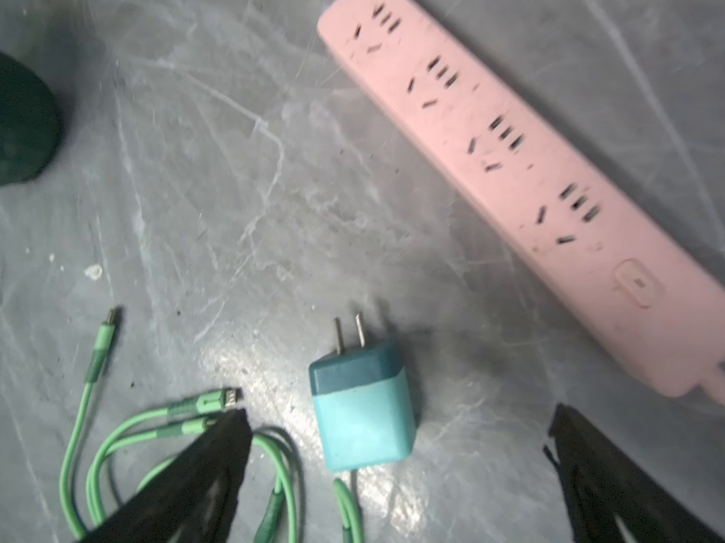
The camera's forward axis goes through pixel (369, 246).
### Express the location of the teal adapter relative to the camera as a 3D vector in m, with the axes being x right, y down, z forward.
(-0.015, 0.058, 0.148)

### Determine where the pink power strip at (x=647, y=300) lies with respect to the gripper's fingertips, reporting x, y, z in m with camera axes x right, y down, z forward.
(0.100, -0.028, 0.035)

